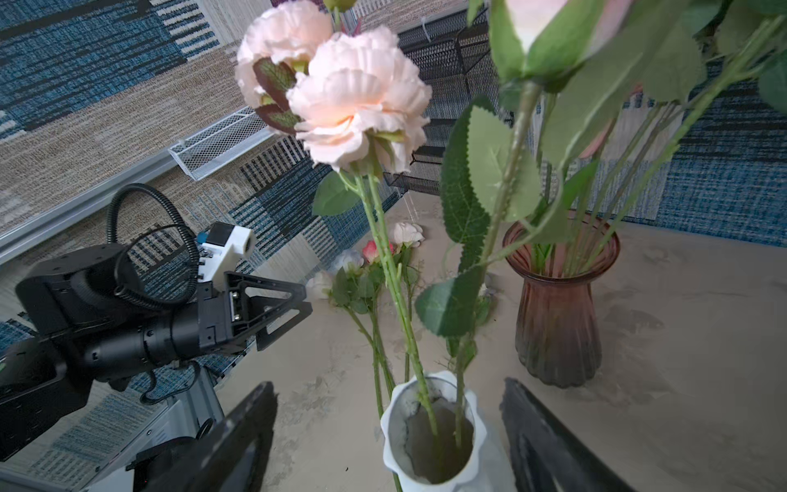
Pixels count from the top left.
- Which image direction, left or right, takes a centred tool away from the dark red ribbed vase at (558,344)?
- Left.
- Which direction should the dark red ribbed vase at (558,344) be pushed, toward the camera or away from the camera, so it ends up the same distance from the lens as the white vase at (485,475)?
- Toward the camera.
